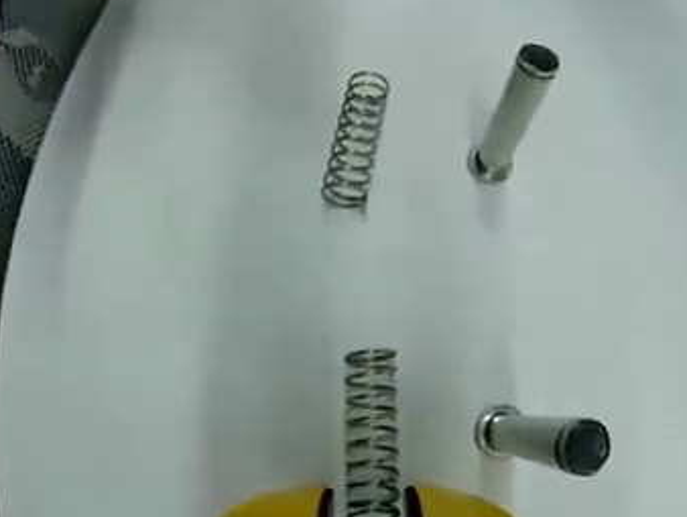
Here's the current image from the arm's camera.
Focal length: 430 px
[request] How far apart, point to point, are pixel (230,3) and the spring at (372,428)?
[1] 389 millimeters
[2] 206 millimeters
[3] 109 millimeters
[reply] 2
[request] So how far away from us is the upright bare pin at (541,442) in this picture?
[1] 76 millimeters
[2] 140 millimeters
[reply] 1
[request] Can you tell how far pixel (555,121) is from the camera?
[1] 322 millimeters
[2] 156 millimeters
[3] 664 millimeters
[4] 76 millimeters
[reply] 2
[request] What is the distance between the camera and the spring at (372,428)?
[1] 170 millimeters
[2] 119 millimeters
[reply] 2
